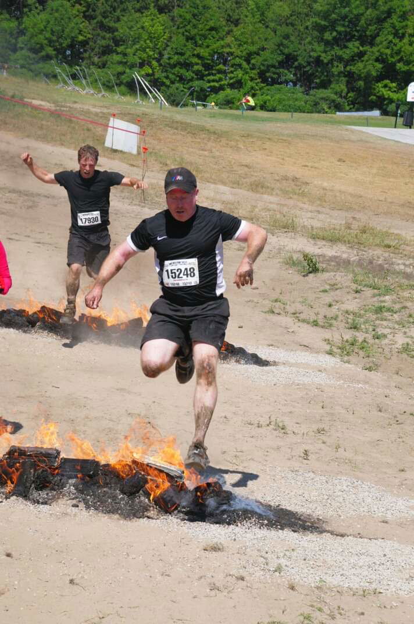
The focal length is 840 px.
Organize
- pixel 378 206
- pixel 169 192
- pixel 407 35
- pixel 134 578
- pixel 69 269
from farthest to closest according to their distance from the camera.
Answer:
1. pixel 407 35
2. pixel 378 206
3. pixel 69 269
4. pixel 169 192
5. pixel 134 578

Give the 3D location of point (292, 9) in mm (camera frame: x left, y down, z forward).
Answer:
(-8020, -28439, 79062)

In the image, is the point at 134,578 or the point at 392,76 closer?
the point at 134,578

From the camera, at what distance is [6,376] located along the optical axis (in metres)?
8.29

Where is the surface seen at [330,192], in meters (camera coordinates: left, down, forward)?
(-4.17, -4.01, 28.34)

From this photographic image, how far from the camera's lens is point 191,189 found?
19.4ft

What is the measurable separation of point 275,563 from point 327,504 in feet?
4.26

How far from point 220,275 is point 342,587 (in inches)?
94.1

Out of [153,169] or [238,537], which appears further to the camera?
[153,169]

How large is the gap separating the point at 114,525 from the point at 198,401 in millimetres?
1029

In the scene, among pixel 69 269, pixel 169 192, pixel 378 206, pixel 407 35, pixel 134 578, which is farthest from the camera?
pixel 407 35

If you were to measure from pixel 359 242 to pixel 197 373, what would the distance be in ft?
46.8

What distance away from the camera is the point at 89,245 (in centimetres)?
1009

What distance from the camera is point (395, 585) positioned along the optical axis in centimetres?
491

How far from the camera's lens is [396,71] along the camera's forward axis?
7188 centimetres

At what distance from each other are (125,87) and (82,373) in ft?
203

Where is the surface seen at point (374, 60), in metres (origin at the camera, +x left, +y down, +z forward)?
(-14.26, -21.32, 71.38)

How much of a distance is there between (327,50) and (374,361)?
67.1 meters

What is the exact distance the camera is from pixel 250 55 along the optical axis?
73500 millimetres

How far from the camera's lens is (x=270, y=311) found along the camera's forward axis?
45.0 feet

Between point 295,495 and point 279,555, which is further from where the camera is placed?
point 295,495

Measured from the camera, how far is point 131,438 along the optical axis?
7102 mm

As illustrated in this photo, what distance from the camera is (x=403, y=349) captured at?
11695 millimetres
